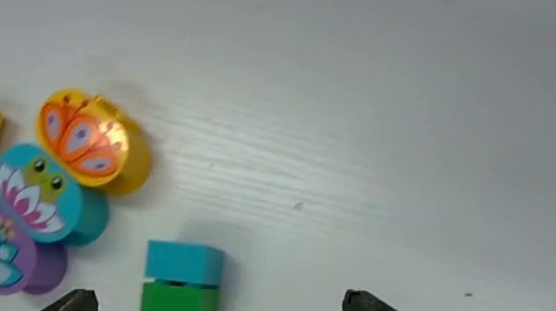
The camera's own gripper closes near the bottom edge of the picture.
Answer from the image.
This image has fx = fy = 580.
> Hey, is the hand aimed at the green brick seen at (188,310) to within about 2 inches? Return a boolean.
False
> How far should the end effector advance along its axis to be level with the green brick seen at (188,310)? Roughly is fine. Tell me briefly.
Roughly 3 inches.
